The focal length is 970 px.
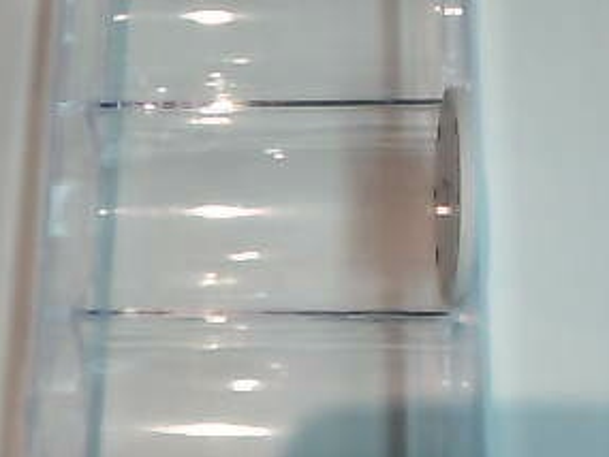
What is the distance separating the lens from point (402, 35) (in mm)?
197

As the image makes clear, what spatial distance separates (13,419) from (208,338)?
4.0cm

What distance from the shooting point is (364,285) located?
184 millimetres

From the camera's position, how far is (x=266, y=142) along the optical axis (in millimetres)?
193

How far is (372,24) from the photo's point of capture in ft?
0.650

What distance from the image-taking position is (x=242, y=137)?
19.3 cm

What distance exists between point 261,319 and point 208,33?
0.061m

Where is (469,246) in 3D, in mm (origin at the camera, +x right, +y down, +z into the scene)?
(31, 3, 181)

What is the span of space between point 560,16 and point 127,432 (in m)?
0.119

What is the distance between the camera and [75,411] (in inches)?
7.17

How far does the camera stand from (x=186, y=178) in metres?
0.192

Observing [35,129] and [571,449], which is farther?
[35,129]

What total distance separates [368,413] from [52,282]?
0.217ft

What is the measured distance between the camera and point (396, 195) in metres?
0.188

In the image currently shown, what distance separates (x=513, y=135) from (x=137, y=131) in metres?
0.075

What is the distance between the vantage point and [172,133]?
195 millimetres

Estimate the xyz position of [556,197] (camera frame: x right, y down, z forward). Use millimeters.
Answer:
(49, -6, 188)

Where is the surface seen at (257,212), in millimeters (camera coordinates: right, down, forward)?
(-9, -3, 189)

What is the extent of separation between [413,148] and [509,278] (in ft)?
0.103
